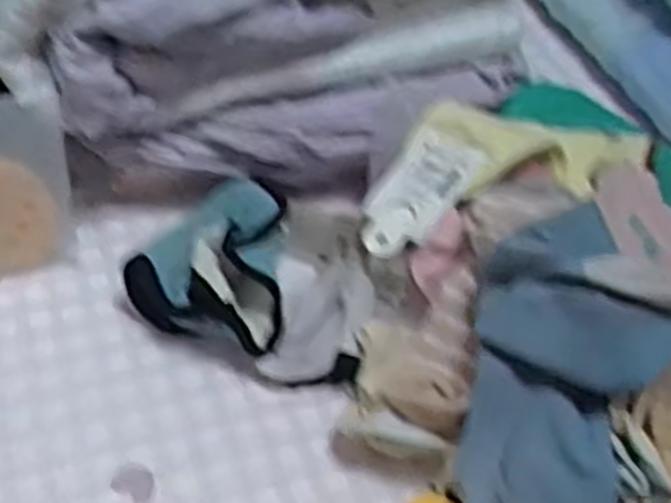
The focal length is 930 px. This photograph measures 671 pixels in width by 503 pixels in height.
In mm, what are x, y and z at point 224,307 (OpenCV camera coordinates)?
(-65, 33, 540)

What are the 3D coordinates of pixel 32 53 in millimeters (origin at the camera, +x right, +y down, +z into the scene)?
(-182, -119, 550)

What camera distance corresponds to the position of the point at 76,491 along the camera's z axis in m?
0.50

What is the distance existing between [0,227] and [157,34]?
0.16 metres

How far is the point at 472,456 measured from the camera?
1.574 feet

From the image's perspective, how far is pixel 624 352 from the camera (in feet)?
1.53

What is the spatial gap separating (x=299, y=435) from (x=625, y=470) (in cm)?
18.1

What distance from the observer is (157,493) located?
0.51 metres

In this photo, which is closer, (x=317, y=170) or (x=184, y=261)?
(x=184, y=261)

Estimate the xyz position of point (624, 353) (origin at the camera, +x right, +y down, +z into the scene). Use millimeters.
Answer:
(141, 50, 465)

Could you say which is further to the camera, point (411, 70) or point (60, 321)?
point (411, 70)

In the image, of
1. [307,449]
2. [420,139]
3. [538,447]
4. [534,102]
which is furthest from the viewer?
[534,102]

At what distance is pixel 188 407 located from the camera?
547mm

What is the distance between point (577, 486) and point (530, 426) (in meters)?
0.04

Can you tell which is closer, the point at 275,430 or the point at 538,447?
the point at 538,447

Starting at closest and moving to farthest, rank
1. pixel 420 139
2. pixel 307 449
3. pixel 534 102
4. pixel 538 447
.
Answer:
pixel 538 447 → pixel 307 449 → pixel 420 139 → pixel 534 102

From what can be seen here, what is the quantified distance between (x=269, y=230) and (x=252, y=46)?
0.12 m

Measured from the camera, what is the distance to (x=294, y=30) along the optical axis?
58.9cm

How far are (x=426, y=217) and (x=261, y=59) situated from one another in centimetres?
15.6

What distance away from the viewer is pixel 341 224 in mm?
612

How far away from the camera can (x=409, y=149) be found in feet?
1.97

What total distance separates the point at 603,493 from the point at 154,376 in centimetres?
26.3

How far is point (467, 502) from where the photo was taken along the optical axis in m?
0.48
